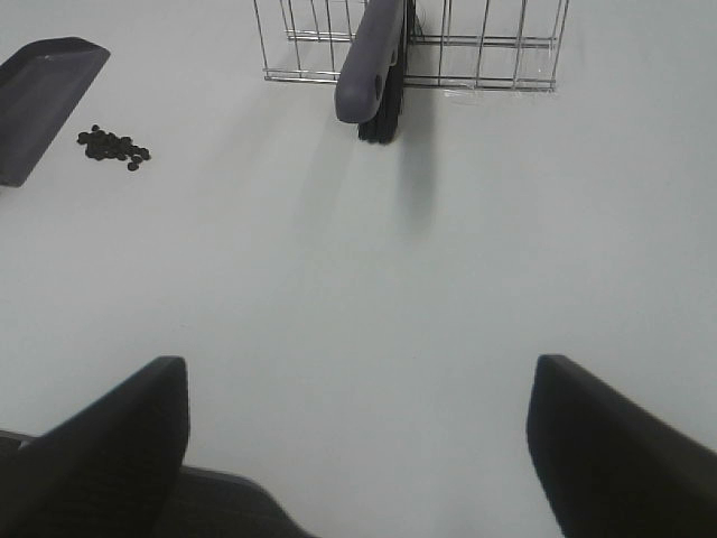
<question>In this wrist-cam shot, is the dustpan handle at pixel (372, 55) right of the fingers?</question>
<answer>Yes.</answer>
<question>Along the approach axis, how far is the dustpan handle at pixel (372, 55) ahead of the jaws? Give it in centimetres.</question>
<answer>Roughly 29 centimetres.</answer>
